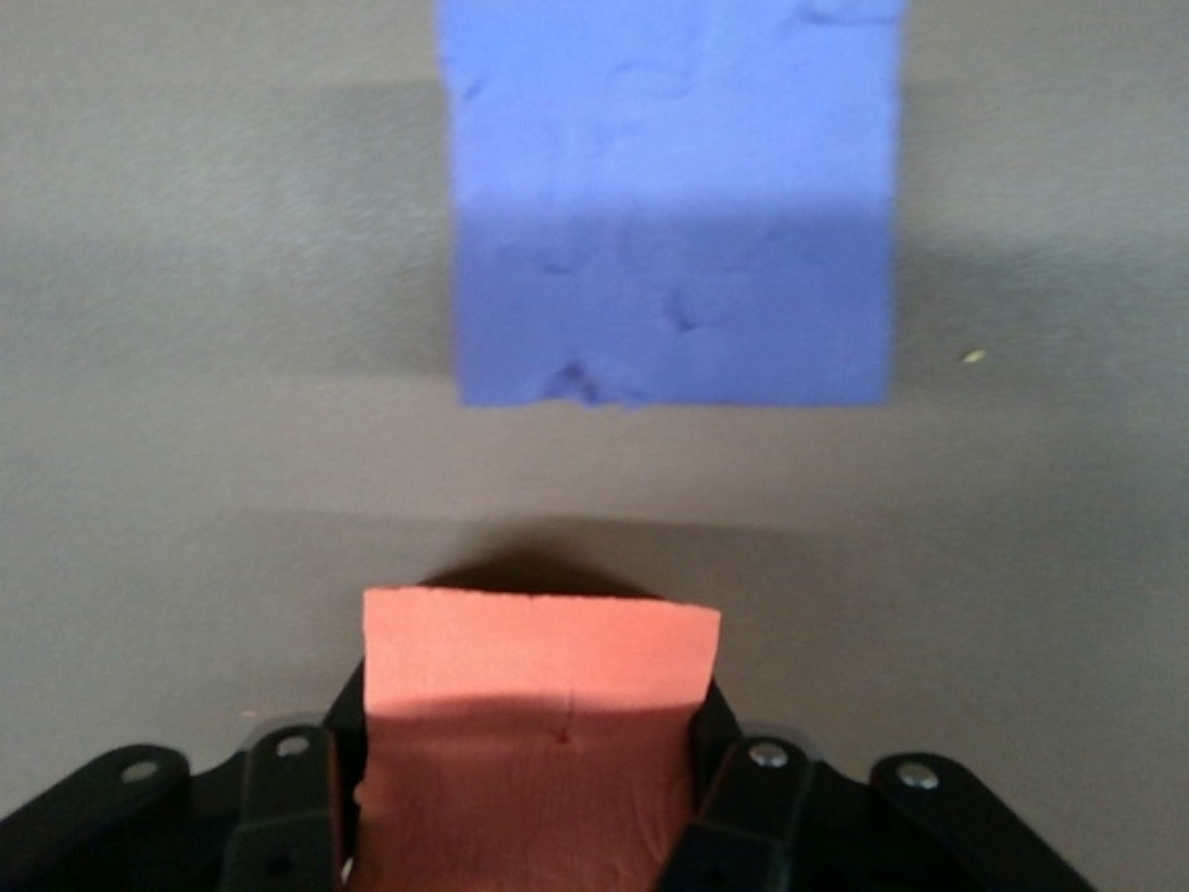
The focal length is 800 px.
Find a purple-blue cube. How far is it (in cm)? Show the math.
Pixel: (676, 178)
Edges: (451, 183), (894, 183)
Size in the image = 894 − 451 = 443 px
True size ≈ 6.0 cm
Depth = focal length × true size / size in the image = 800 × 6.0 / 443 = 10.8 cm
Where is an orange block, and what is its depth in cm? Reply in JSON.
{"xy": [543, 665], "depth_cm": 13.1}
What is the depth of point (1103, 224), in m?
0.163
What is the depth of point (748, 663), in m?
0.182
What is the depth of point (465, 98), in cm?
10.8
